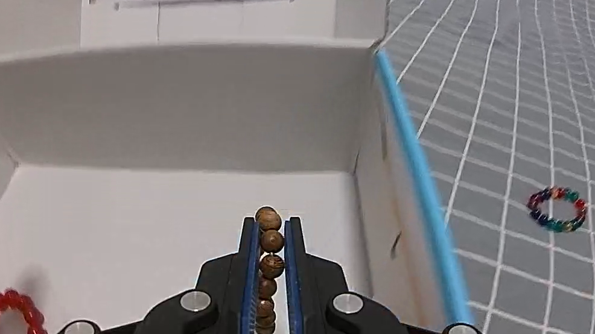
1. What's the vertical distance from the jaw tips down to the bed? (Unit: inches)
4.4
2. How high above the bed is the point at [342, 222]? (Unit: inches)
0.0
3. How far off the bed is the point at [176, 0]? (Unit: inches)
2.4
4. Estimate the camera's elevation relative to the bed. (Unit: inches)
8.8
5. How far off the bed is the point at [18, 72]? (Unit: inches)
4.0
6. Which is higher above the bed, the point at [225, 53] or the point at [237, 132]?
point at [225, 53]
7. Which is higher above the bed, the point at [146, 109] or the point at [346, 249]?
point at [146, 109]
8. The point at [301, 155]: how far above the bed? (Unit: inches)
0.8
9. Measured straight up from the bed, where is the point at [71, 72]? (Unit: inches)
3.9
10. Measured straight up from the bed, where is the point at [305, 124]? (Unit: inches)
2.1
